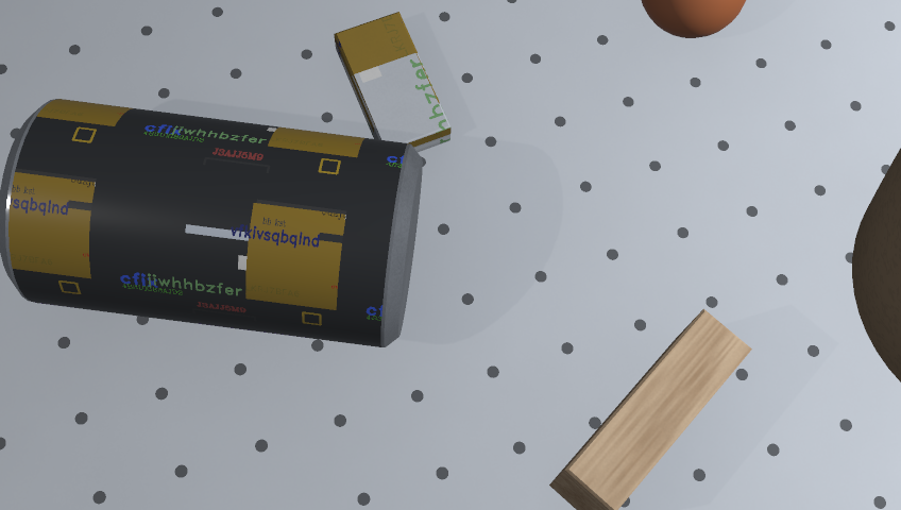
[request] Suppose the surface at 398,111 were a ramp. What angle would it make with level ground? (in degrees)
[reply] 0
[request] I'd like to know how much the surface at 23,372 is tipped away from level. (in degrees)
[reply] 0
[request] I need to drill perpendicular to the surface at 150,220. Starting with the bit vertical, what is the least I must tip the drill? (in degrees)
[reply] 21
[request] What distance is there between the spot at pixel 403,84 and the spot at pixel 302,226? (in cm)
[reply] 9.4
